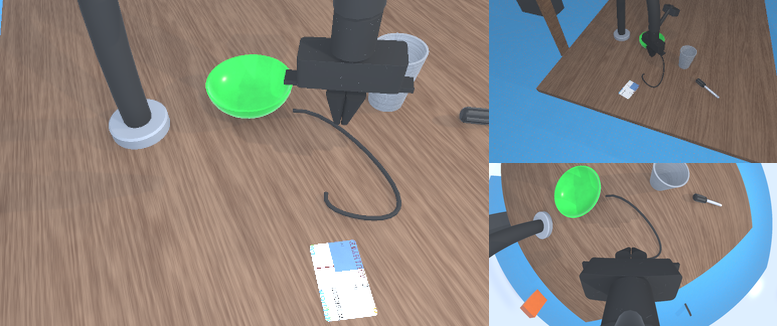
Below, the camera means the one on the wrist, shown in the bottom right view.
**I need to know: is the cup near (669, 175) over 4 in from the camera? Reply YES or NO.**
YES

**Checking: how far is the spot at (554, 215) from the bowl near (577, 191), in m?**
0.107 m

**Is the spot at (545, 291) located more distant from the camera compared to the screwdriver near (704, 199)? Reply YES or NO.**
YES

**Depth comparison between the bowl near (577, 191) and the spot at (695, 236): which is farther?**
the spot at (695, 236)

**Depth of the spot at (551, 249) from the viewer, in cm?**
28.2 cm

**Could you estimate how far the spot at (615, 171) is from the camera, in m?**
0.223 m

